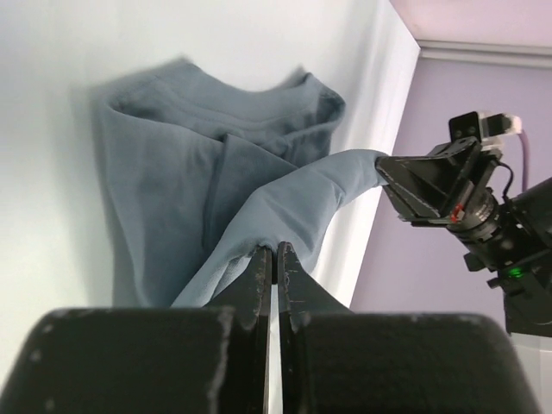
Would you say the spot at pixel (x=477, y=292) sits under 1000 mm away from the camera? Yes.
Depth reading at the spot at pixel (x=186, y=257), in millimetres? Approx. 222 mm.
How far is the spot at pixel (x=208, y=115) beyond the spot at pixel (x=239, y=307) as seen from the camera, in millimetres? Approx. 142 mm.
Checking: how far is the spot at pixel (x=266, y=114) from my camera right now, in millimetres? Approx. 269 mm.
From this vantage point, how far off is the spot at pixel (x=339, y=265), in millimetres? Approx. 609 mm.
From this vantage point, how far off is the spot at pixel (x=384, y=40), in millimetres? Approx. 464 mm.
Now find how far the spot at pixel (x=208, y=115) is from the spot at pixel (x=266, y=114). (Unit: millimetres) Approx. 63 mm.
What distance separates the spot at pixel (x=186, y=257) from the spot at pixel (x=339, y=265), in millimetres? Approx. 430 mm.
